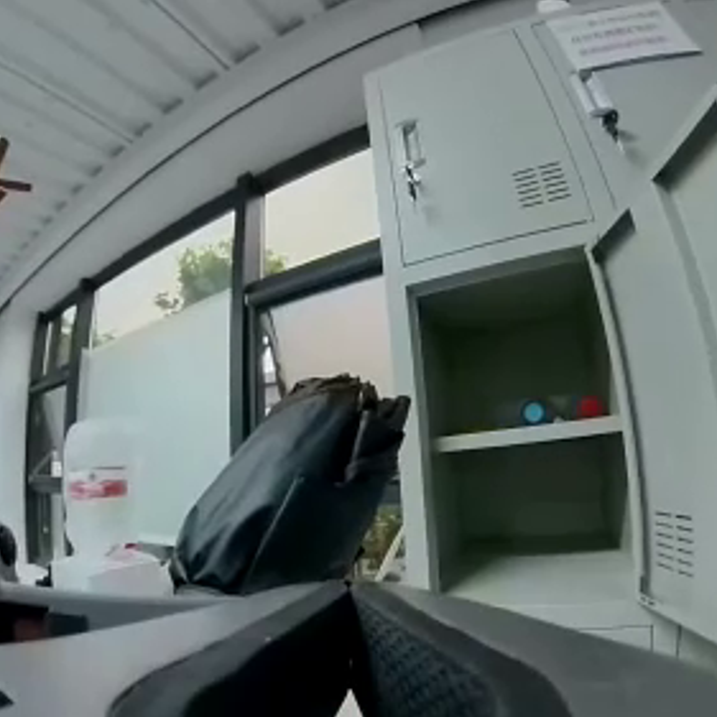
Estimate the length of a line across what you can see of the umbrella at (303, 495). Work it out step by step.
Actual size ≈ 6.9 cm
Edge pixels: (230, 462), (369, 525)
Size in the image = √((369 - 230)² + (525 - 462)²) = 153 px
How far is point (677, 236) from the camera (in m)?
0.265
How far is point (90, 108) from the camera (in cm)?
144.3
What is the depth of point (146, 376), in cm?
200.6
